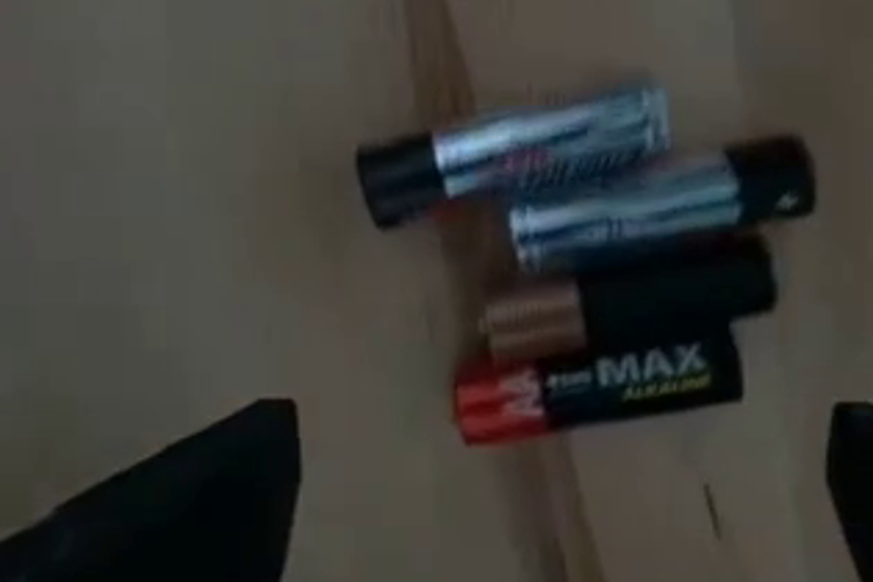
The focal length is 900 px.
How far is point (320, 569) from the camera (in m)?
0.174
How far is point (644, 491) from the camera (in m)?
0.169
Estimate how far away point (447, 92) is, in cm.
15.0
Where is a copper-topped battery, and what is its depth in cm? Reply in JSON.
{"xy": [702, 286], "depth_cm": 14.6}
